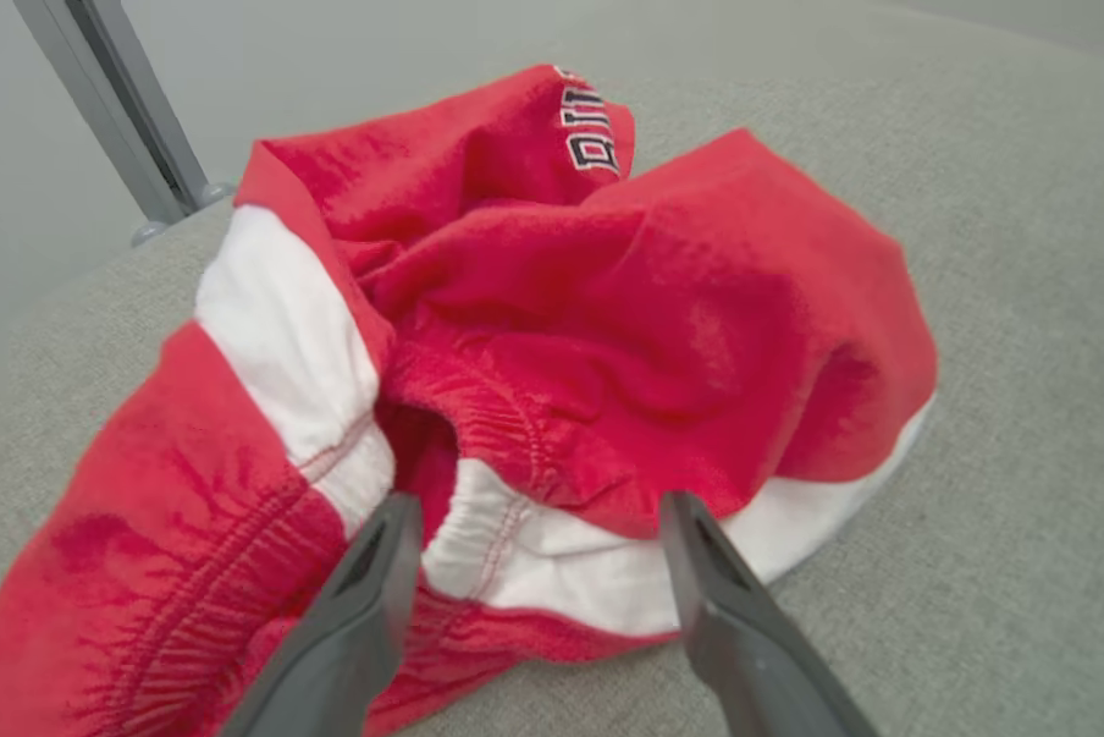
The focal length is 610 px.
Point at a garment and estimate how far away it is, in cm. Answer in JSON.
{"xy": [531, 304], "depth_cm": 12.6}
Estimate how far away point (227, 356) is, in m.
0.12
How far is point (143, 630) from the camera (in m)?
0.10
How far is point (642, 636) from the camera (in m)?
0.13
